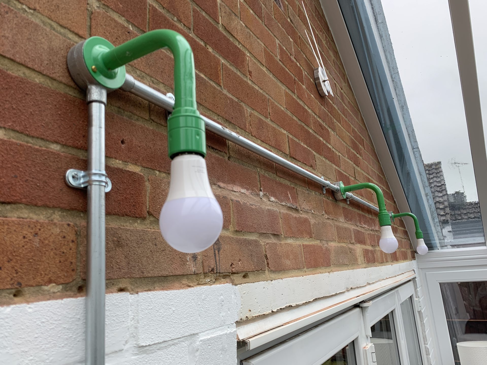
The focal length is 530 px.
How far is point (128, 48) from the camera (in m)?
0.620
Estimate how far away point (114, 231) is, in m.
0.675
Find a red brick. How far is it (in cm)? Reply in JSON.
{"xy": [141, 255], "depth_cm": 71.0}
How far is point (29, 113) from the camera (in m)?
0.606
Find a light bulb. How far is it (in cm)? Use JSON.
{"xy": [190, 206], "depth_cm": 51.7}
